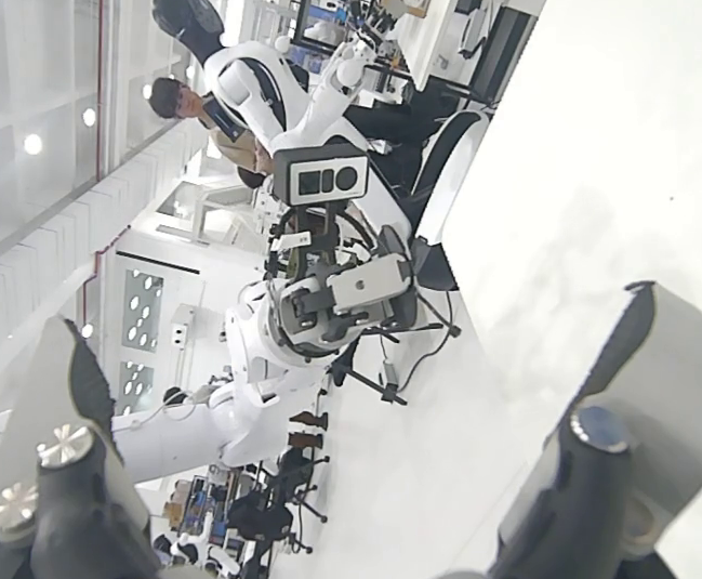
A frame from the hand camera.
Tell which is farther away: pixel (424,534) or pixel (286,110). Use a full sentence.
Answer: Of pixel (424,534) and pixel (286,110), the camera is farther from pixel (424,534).
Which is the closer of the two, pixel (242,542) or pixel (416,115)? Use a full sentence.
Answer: Between pixel (242,542) and pixel (416,115), the one more in the foreground is pixel (416,115).
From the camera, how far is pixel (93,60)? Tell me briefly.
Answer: The camera depth at pixel (93,60) is 17.8 feet.
